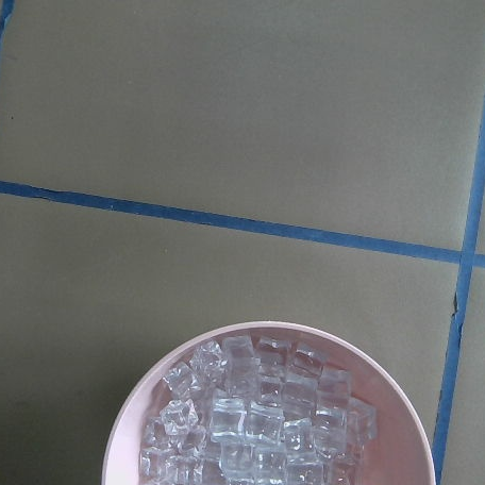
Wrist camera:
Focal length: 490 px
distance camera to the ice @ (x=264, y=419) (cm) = 34.2
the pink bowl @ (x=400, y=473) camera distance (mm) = 324
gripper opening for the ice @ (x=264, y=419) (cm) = 2.5
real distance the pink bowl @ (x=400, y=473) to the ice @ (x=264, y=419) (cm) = 9.5
